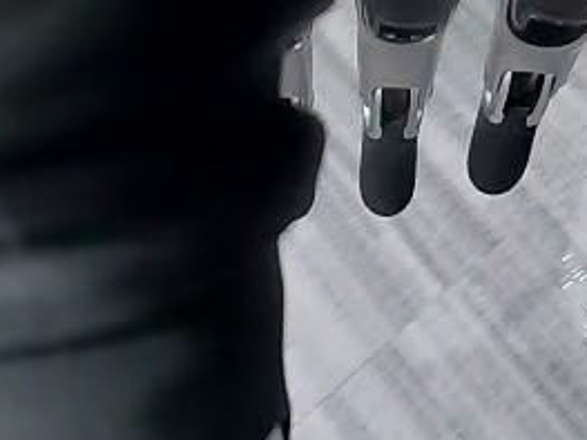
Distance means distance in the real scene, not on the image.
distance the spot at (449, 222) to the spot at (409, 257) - 47 millimeters
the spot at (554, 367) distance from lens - 516 millimeters
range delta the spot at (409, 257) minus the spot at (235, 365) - 526 millimeters
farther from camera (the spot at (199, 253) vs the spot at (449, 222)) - the spot at (449, 222)
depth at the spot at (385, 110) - 146 millimeters
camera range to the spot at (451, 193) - 596 millimeters
